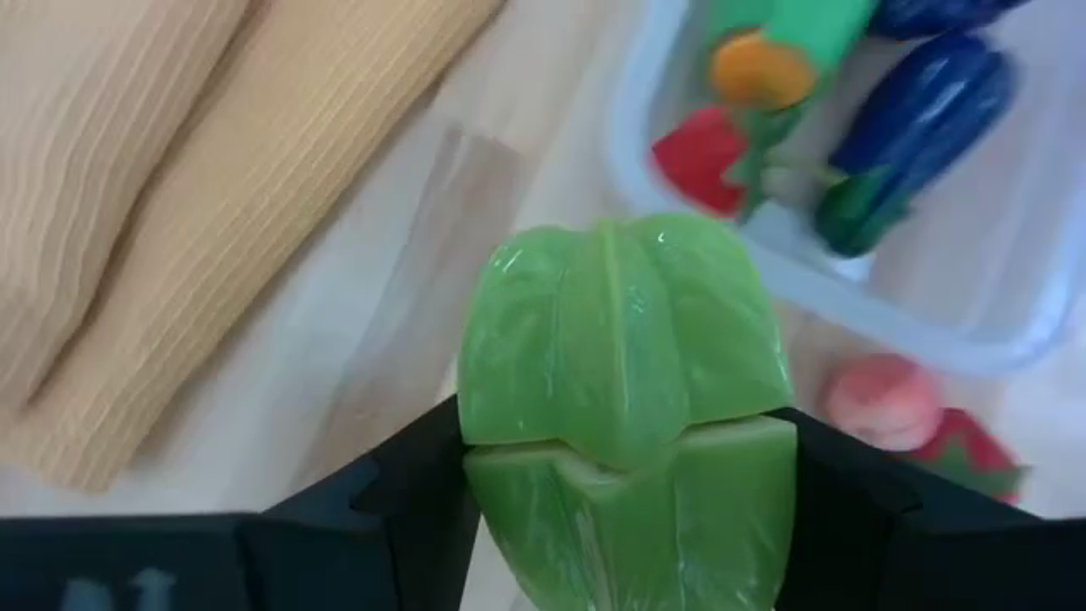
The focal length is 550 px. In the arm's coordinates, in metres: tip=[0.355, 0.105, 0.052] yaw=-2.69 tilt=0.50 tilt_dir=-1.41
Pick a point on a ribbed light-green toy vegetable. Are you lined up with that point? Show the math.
Ribbed light-green toy vegetable: pixel (626, 399)
Spot straight below the gripper: (599, 407)
Gap right in the image ≈ -0.004 m
Gap up in the image ≈ 0.002 m
Image right, in the arm's axes = (cos(yaw), sin(yaw)) = (cos(-2.69), sin(-2.69)) = (-0.900, -0.436)
Image up, in the arm's axes = (-sin(yaw), cos(yaw)) = (0.436, -0.900)
Move = gap right × image right + gap up × image up = -0.004 × (-0.900, -0.436) + 0.002 × (0.436, -0.900) = (0.004, 0.000) m
New position = tip + move = (0.355, 0.105) + (0.004, 0.000) = (0.359, 0.105) m
Distance to move = √(0.004² + 0.000²) = 0.004 m
Lined up (within 0.02 m)? 0.004 < 0.02, so yes
